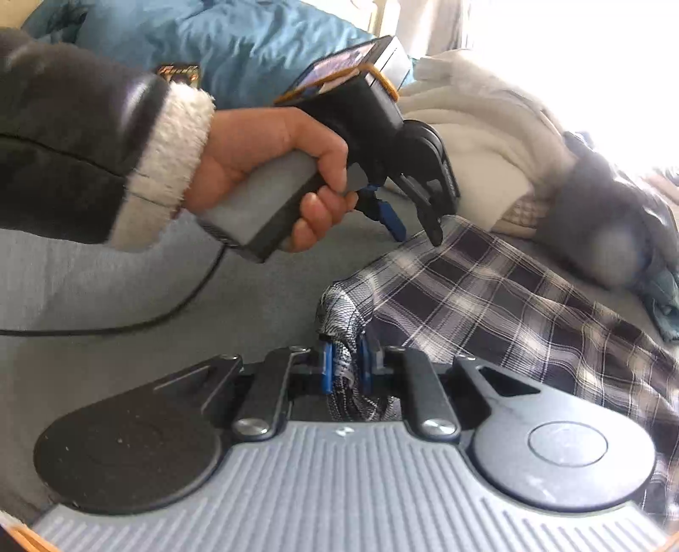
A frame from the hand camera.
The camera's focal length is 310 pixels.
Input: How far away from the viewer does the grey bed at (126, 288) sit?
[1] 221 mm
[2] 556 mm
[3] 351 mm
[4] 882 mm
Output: 1
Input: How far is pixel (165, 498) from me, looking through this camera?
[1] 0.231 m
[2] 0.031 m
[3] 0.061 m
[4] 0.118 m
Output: 2
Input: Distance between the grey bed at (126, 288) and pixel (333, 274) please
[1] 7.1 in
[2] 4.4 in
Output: 1
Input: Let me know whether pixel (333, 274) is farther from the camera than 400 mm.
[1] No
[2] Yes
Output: 1
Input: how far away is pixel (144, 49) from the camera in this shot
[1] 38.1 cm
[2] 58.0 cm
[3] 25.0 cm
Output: 1
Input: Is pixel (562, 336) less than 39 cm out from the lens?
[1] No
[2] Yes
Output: 2
